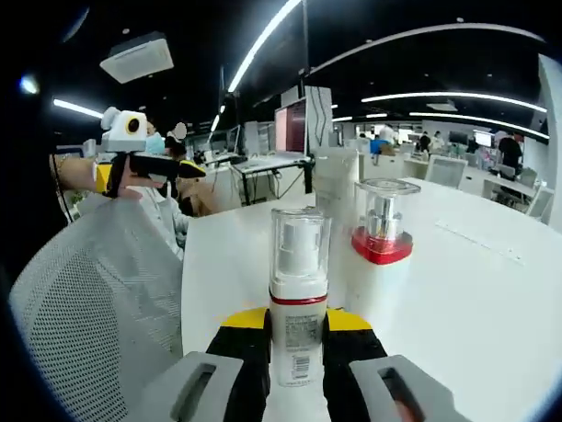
From where this photo was taken, how far away is the spot at pixel <443, 335>? A rough figure will do. 0.13 meters.
What's the as-the-crow-flies distance from the tube near <337, 179> to the spray bottle near <297, 294>? A rough figure will do. 0.09 meters.
Of the tube near <337, 179> and the red-collared bottle near <383, 239>, which is a longer way from the camera? The tube.
distance the red-collared bottle near <383, 239> and the spot at pixel <232, 86>
A rough figure will do. 4.93 meters.
How far back from the lens is the spray bottle near <297, 294>? A rough figure will do. 0.08 meters.
Farther one, the spot at pixel <329, 71> or the spot at pixel <424, 268>? The spot at pixel <329, 71>.
Depth of the spot at pixel <286, 298> from the viewer? A rough figure will do. 0.08 meters.
